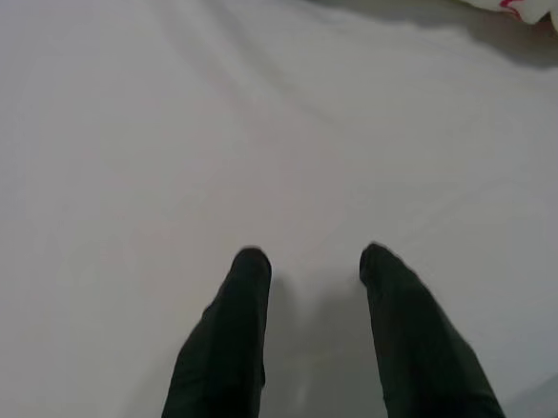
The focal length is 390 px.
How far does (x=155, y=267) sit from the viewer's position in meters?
0.18

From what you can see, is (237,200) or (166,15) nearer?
(237,200)

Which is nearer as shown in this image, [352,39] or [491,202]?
[491,202]

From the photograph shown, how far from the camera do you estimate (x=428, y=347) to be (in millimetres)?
67

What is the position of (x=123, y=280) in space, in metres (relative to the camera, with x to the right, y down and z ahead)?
(-0.071, 0.032, 0.179)

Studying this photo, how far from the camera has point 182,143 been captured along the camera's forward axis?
21.1 centimetres

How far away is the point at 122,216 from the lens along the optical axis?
19.5 centimetres

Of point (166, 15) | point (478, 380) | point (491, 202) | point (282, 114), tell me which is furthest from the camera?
point (166, 15)

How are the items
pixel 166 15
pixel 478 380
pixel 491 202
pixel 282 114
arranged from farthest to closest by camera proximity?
1. pixel 166 15
2. pixel 282 114
3. pixel 491 202
4. pixel 478 380

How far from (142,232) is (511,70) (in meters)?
0.21

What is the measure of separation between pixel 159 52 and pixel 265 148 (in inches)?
4.18

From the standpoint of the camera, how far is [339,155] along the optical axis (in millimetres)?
195

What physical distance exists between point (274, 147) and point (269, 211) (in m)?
0.04

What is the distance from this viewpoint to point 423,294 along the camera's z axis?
77 millimetres

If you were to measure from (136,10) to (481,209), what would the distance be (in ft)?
0.84

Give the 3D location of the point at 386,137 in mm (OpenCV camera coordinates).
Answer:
(55, -37, 198)

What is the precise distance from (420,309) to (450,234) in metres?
0.11

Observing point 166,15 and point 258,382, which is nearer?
point 258,382

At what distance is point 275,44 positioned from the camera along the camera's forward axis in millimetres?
230

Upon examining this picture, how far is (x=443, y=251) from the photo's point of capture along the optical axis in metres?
0.17

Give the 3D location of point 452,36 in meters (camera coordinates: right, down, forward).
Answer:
(0.103, -0.102, 0.227)

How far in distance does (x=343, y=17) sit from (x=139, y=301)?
198 millimetres

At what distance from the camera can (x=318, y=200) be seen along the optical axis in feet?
0.60
